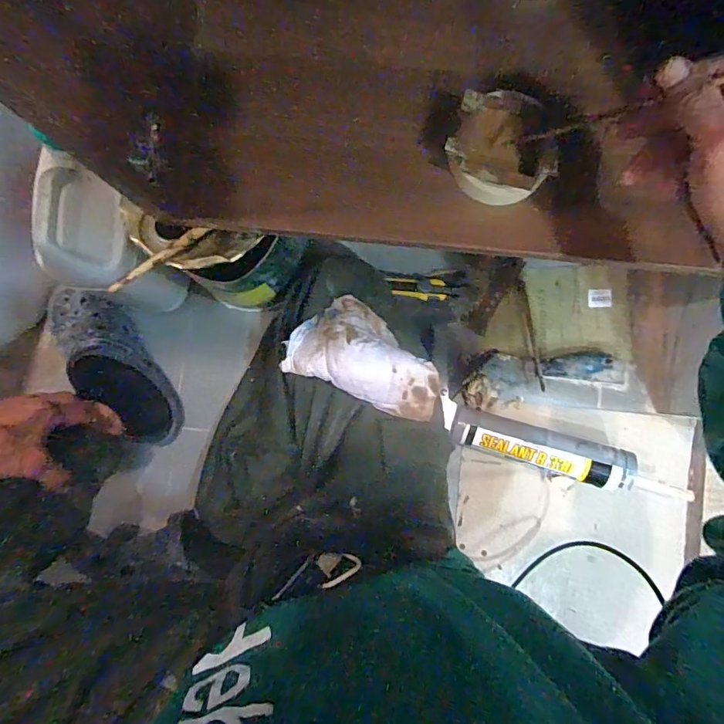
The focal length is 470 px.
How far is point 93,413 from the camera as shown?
20.39 inches

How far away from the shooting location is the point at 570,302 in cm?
66.9

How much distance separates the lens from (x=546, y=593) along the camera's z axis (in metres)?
0.645

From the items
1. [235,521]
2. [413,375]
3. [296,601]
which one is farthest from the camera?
[235,521]

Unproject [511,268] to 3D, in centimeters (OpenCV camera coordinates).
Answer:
(20.9, -13.0, 65.2)

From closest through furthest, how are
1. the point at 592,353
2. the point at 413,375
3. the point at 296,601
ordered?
the point at 296,601 → the point at 413,375 → the point at 592,353

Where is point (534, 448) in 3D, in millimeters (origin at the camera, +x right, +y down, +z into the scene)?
(223, 112, 602)

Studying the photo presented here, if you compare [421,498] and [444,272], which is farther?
[444,272]

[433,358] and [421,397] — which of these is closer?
[421,397]

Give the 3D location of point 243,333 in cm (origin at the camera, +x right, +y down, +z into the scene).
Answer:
(-17.5, -4.3, 69.1)

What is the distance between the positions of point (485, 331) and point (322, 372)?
271 mm

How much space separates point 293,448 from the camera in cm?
56.1

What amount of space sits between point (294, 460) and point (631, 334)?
0.494m

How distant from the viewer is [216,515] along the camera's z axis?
56.8 centimetres

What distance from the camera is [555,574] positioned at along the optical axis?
2.136 feet

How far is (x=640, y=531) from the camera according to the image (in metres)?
0.641

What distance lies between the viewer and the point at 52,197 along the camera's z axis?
44.5 cm

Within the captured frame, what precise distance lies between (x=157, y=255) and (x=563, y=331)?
538 mm

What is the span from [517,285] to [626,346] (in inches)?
6.86

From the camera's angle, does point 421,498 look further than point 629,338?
No

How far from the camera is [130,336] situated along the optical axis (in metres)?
0.622

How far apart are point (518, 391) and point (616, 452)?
142 millimetres

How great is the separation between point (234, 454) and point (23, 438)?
0.778 feet
